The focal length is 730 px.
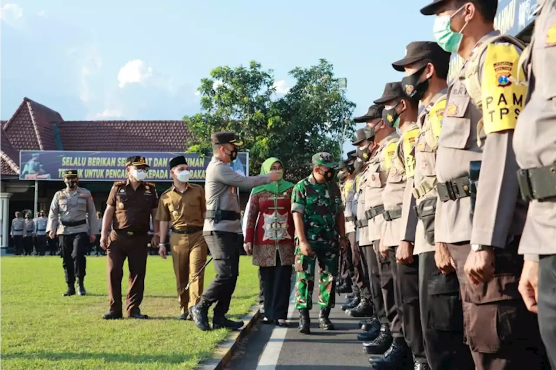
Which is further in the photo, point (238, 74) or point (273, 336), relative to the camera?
point (238, 74)

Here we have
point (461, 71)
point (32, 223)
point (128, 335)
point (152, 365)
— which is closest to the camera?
point (461, 71)

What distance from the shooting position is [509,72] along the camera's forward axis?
318 centimetres

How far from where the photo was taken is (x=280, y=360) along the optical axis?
22.7ft

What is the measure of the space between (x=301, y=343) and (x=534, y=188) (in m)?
5.67

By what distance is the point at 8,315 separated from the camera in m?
9.20

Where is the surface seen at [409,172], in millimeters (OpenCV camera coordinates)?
(925, -90, 5152)

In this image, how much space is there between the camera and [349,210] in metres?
12.5

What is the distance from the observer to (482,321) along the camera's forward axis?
3.34 metres

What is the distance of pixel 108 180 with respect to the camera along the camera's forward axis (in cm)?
3556

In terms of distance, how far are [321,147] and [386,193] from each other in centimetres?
2900

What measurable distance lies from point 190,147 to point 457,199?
3480 cm

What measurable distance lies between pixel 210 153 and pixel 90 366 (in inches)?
1202

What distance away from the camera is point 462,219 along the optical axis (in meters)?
3.72

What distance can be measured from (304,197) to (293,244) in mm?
892

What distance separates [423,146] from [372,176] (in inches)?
95.2

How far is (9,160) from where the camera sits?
37.4 meters

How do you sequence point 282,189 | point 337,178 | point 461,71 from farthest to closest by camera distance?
point 337,178 → point 282,189 → point 461,71

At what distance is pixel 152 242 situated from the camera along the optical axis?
1022 cm

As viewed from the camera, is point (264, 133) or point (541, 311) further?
point (264, 133)

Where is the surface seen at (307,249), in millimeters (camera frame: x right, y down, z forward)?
(349, 752, 8625)

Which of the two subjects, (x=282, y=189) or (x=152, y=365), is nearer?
(x=152, y=365)

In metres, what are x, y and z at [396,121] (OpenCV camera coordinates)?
(0.98, -0.52, 6.08)
